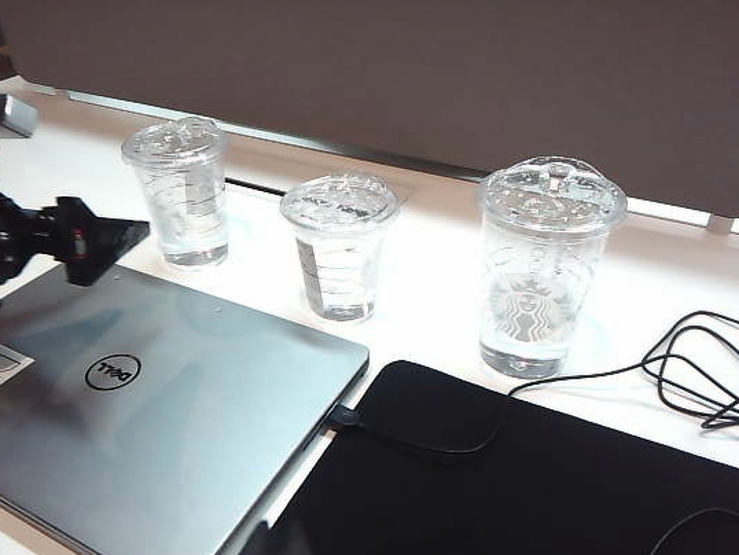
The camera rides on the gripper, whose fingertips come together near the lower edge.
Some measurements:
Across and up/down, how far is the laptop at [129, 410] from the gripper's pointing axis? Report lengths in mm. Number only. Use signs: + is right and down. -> (-144, 210)
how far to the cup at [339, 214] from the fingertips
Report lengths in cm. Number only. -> 40.4
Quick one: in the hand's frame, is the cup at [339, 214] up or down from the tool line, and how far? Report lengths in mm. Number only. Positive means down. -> 111
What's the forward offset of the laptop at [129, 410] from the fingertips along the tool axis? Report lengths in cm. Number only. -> 27.0
